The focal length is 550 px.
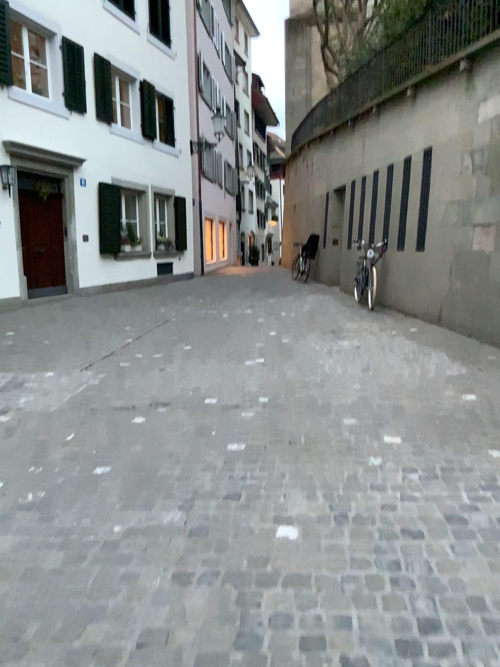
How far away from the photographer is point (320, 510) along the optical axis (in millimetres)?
2639

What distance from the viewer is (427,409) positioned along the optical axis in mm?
4133

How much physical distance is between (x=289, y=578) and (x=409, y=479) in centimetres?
111

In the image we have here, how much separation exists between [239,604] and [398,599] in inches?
22.3

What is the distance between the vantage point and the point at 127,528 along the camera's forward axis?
2539mm

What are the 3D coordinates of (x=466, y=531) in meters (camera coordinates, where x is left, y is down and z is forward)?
(-0.95, 0.90, 2.42)

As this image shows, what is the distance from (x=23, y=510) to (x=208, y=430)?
139 centimetres

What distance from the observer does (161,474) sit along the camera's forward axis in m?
3.13

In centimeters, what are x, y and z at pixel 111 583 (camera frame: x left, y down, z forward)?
(53, 99, 212)

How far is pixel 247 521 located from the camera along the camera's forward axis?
2562 millimetres

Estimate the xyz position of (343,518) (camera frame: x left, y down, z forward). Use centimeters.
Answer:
(-44, 89, 256)

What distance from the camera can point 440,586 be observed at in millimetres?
2039

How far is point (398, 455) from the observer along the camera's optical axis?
328 centimetres

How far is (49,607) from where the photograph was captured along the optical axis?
2.00 meters

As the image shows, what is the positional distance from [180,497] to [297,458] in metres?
0.80

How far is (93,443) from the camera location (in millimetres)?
3711
